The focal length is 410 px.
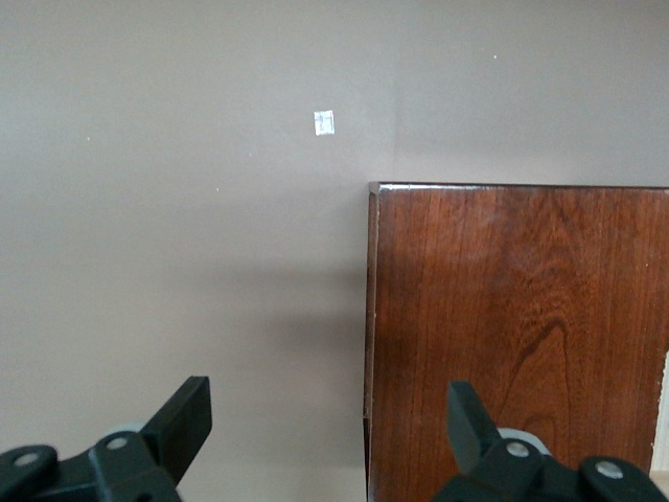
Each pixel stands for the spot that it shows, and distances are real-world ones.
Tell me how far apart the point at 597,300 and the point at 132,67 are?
586mm

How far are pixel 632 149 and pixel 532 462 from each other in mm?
568

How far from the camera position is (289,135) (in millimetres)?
526

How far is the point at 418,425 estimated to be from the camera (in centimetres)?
36.7

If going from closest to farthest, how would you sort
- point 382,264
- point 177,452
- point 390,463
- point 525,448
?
point 525,448 < point 177,452 < point 382,264 < point 390,463

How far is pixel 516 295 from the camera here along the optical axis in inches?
13.49

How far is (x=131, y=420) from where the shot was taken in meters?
0.605

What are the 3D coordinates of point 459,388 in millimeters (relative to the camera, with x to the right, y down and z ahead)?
(43, 47, 141)

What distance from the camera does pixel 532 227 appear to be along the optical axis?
332 millimetres

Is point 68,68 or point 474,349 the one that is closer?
point 474,349

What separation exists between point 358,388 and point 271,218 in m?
0.274

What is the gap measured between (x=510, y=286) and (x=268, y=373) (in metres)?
0.377

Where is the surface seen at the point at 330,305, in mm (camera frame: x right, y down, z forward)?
(-10, 70, 566)

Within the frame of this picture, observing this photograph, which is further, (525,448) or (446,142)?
(446,142)

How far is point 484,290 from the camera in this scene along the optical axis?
13.49 inches

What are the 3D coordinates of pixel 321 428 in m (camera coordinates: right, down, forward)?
(-0.024, 0.256, 0.600)

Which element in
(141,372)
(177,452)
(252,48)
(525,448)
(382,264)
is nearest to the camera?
(525,448)

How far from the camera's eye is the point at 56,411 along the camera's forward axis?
23.86 inches

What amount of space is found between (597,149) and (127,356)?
0.707 metres

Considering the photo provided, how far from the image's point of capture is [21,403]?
605 millimetres

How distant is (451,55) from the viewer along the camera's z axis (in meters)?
0.505

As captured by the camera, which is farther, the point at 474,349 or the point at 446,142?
the point at 446,142

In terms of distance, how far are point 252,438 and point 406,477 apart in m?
0.306
